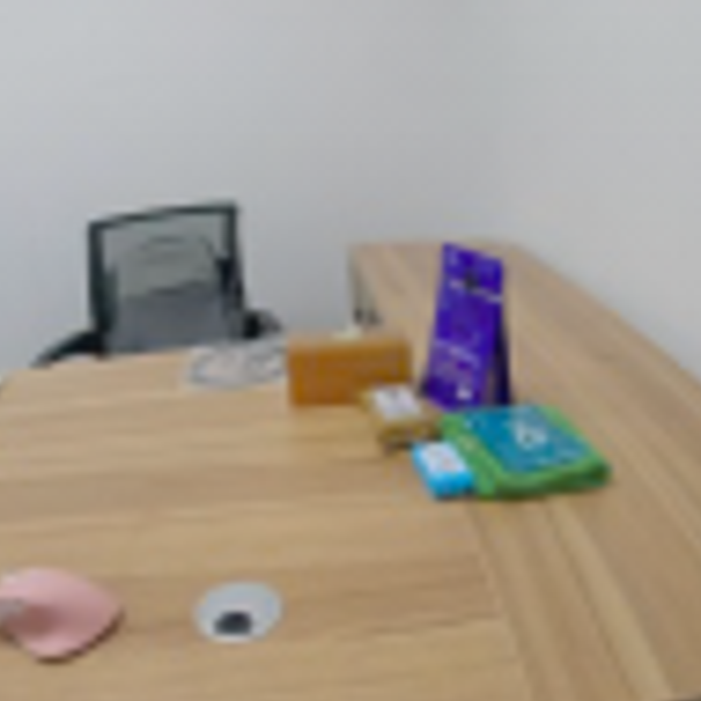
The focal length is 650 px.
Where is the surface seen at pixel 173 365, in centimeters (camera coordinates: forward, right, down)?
(96.9, -27.0, 1.7)

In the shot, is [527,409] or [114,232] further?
[114,232]

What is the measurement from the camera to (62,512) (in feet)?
1.937

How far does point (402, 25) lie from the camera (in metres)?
1.893

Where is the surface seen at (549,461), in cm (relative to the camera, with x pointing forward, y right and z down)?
(61.3, 19.9, 10.1)

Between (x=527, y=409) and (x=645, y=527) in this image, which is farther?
(x=527, y=409)

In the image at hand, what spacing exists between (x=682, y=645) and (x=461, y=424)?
0.340 m

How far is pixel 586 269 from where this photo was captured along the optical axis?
1.345 metres

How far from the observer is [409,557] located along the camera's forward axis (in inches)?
20.40

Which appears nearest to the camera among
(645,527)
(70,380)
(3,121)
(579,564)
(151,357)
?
(579,564)

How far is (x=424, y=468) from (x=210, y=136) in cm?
163.4

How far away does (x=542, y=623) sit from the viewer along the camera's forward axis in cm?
43.7

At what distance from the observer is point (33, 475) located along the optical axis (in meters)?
0.664

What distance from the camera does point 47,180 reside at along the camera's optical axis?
6.338 feet

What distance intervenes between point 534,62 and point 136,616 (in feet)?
4.865

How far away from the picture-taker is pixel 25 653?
1.334 ft

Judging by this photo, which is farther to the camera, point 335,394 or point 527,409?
point 335,394

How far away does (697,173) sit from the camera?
0.858 m

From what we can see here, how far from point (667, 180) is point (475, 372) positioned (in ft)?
1.799

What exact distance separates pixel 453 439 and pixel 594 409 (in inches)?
9.25

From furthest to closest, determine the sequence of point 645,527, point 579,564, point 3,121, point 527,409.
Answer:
point 3,121, point 527,409, point 645,527, point 579,564

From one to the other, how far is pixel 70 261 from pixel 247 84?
0.828m

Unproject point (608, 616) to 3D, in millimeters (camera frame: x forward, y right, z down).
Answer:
(440, 206, 192)
